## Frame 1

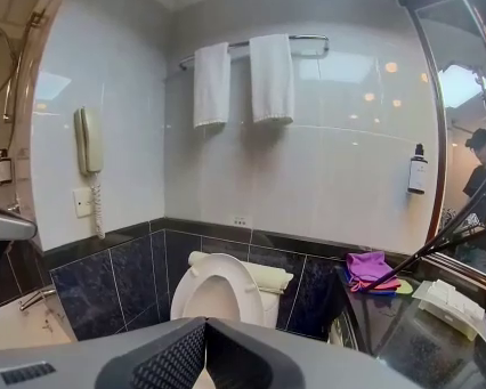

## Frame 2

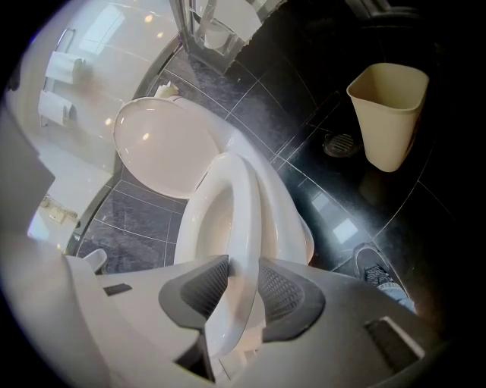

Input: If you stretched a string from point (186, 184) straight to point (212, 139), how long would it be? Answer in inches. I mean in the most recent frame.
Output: Around 8.1 inches.
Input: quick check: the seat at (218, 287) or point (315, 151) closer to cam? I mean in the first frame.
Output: The seat at (218, 287).
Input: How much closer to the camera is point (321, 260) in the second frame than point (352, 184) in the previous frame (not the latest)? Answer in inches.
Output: 8.8 inches.
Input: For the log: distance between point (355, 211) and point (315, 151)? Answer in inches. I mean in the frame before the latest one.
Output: Around 10.0 inches.
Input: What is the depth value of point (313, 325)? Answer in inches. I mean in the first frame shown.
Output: Around 25.1 inches.
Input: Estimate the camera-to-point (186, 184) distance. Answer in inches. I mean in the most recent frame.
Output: Around 17.1 inches.
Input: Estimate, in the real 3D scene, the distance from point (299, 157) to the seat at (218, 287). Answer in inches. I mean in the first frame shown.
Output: Around 21.7 inches.
